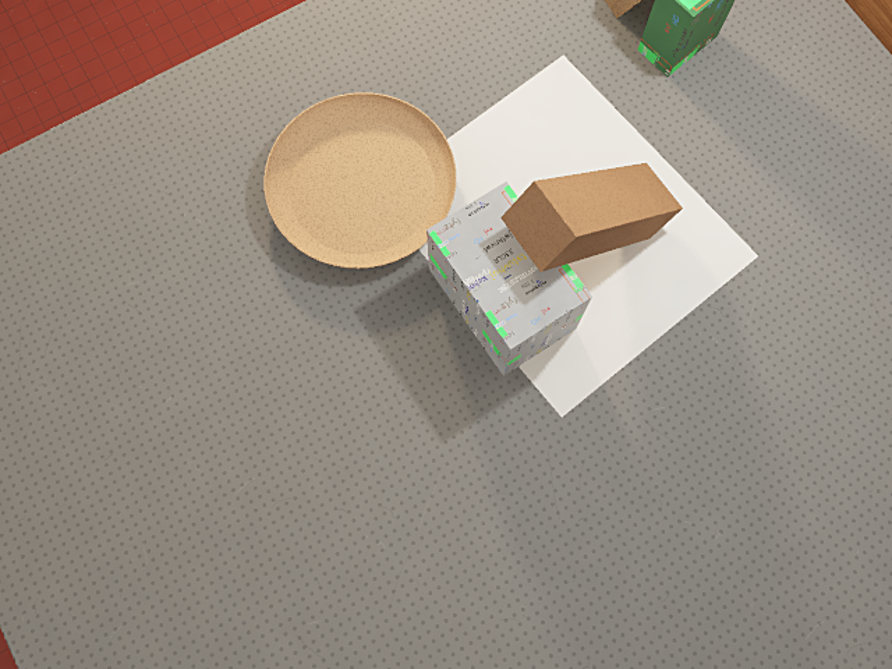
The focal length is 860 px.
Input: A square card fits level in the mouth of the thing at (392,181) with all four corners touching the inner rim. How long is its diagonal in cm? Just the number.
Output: 19.6
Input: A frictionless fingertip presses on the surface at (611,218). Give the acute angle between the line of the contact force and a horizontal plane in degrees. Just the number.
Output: 49
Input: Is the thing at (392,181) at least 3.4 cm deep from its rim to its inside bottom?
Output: no
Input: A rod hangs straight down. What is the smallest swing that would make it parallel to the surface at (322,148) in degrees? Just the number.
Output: 90
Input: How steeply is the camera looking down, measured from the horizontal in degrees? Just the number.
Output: 74
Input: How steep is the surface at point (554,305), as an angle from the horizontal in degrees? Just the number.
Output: 0
